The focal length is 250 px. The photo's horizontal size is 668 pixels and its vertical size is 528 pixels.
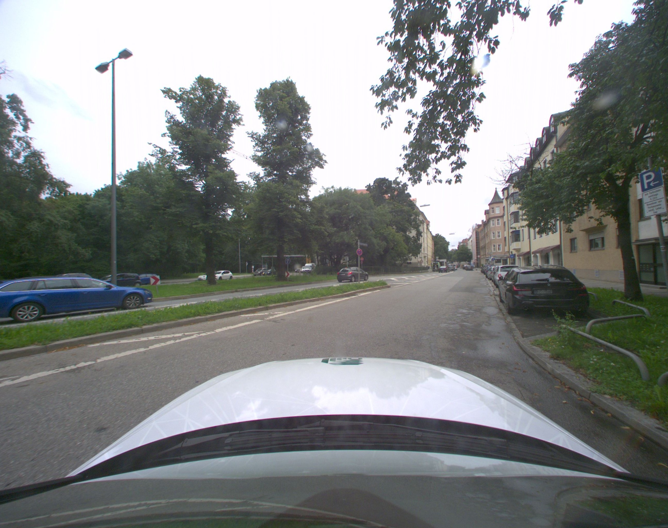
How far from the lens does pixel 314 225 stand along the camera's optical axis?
24.4 m

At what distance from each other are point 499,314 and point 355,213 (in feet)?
102

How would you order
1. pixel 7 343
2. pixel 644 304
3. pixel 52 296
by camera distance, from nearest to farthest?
pixel 7 343 → pixel 644 304 → pixel 52 296

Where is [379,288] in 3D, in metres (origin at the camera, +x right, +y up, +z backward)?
(2.58, -1.62, -15.84)

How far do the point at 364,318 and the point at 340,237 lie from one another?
100ft

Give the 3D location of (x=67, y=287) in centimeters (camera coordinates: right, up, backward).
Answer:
(-1045, -96, -964)

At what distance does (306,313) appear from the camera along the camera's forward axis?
26.1ft

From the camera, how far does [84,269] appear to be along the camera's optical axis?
34.4 m

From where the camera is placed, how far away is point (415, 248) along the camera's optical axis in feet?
188

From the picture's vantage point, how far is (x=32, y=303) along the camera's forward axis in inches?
321

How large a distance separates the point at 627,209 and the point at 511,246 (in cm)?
3864

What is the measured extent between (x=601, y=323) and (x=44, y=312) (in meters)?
15.3

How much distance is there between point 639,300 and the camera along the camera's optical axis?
23.8 feet

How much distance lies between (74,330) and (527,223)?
16.0 meters

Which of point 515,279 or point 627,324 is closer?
point 627,324

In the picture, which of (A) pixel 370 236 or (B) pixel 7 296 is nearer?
(B) pixel 7 296

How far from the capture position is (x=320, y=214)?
24567 millimetres

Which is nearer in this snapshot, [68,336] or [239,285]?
[68,336]

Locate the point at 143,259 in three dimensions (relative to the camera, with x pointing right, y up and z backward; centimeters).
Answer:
(-3240, 53, -4153)

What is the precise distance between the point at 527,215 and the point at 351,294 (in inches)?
353

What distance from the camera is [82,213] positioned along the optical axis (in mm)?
37844

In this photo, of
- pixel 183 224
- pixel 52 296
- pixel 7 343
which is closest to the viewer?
pixel 7 343

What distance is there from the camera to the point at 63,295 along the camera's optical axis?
871 centimetres
